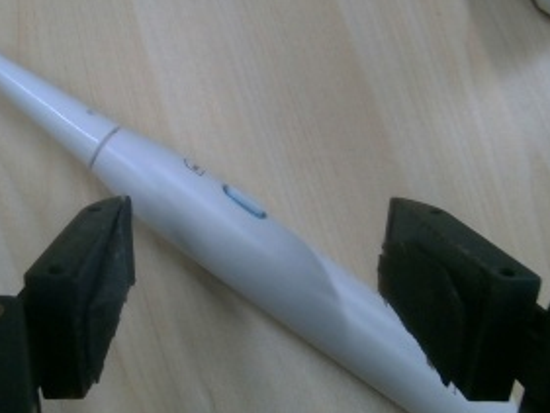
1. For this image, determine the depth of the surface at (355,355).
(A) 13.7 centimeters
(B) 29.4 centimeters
A
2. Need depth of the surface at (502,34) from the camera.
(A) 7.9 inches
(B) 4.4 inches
A
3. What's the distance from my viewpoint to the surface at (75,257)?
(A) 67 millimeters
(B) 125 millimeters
A
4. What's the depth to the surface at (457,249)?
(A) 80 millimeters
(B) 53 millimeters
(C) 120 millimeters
A
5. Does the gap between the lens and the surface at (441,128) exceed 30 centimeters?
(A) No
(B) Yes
A
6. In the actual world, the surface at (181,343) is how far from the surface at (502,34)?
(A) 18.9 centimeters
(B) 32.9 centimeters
A
